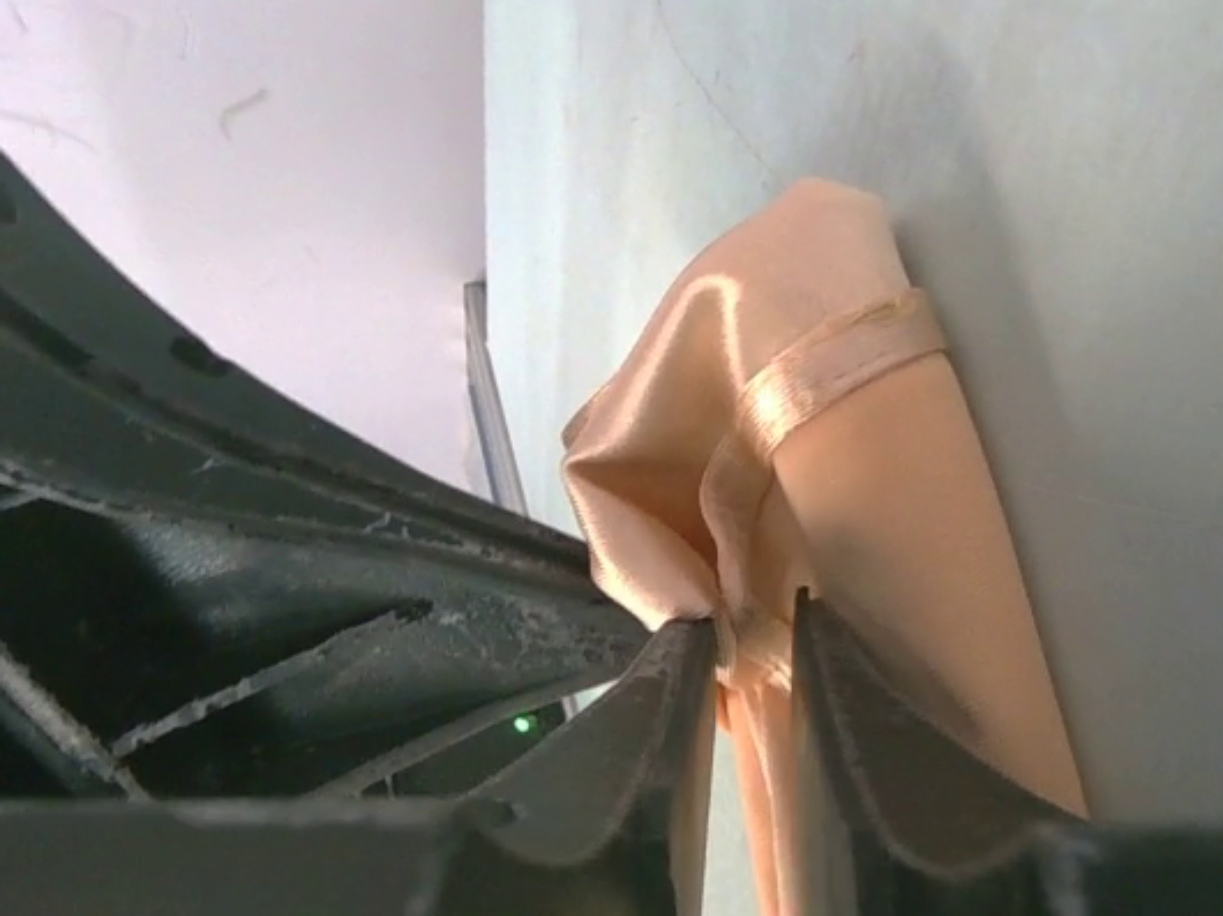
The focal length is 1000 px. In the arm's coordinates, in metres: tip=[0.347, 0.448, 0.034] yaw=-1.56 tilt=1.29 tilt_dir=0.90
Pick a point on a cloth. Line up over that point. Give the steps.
Cloth: at (778, 471)
Spot straight below the gripper: (855, 595)
Offset right in the image ≈ 0.023 m, after correcting for the viewing angle (in raw pixels, the point is left of the landing spot)
Offset up in the image ≈ 0.027 m
Image right, in the arm's axes = (cos(yaw), sin(yaw)) = (cos(-1.56), sin(-1.56)) = (0.011, -1.000)
Image up, in the arm's axes = (-sin(yaw), cos(yaw)) = (1.000, 0.011)
Move = offset right * image right + offset up * image up = 0.023 * (0.011, -1.000) + 0.027 * (1.000, 0.011) = (0.027, -0.023) m
Goal = tip + move = (0.347, 0.448) + (0.027, -0.023) = (0.374, 0.425) m
Length of the move = sqrt(0.027^2 + (-0.023)^2) = 0.035 m
Lined up before the move (within 0.02 m)? 0.035 >= 0.02, so no
